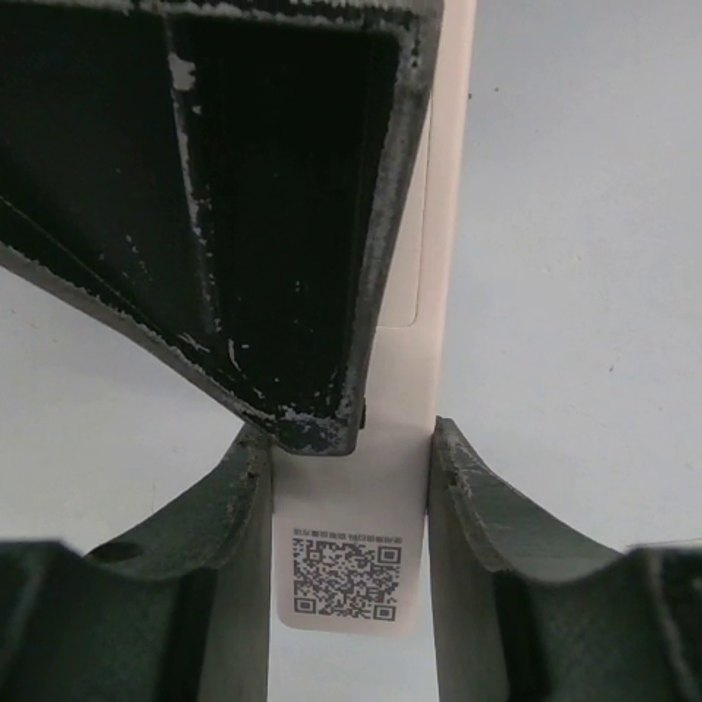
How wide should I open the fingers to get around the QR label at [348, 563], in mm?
Approximately 24 mm.
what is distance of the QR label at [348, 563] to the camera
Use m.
It's roughly 0.14 m from the lens.
